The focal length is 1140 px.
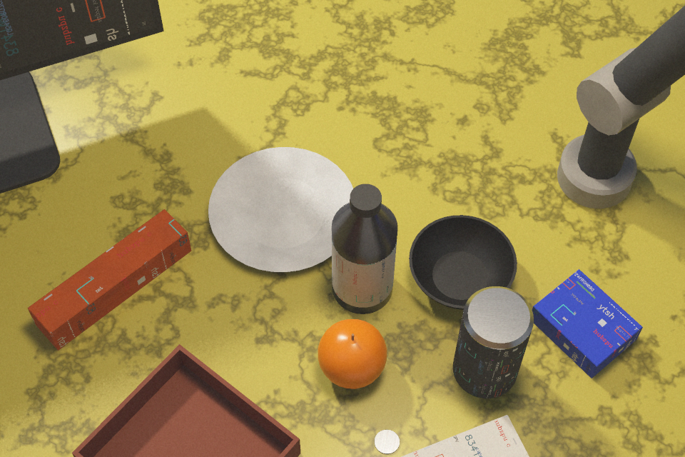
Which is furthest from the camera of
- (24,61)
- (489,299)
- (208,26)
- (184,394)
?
(208,26)

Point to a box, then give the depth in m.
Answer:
(110, 279), 1.178 m

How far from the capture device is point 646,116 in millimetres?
1342

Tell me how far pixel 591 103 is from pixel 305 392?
0.410 meters

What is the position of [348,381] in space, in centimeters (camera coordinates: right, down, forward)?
(0.6, 15.0, 112.0)

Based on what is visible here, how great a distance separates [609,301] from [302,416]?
33.6 cm

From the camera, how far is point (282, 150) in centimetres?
129.7

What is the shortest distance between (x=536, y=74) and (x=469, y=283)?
305 mm

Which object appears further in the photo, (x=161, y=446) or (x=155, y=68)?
(x=155, y=68)

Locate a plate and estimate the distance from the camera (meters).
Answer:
[278, 208], 1.267 meters

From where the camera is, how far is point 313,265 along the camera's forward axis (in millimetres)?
1217

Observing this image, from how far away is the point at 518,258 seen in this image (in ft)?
4.067

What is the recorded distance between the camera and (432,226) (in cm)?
122.2

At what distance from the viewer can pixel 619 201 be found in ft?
4.169

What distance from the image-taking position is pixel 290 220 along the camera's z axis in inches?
49.58

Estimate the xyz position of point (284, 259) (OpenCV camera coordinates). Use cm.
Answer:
(-6.2, 3.3, 122.4)

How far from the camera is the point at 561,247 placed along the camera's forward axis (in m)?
1.247

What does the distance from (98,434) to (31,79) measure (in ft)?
1.556

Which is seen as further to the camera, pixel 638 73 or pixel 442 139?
pixel 442 139
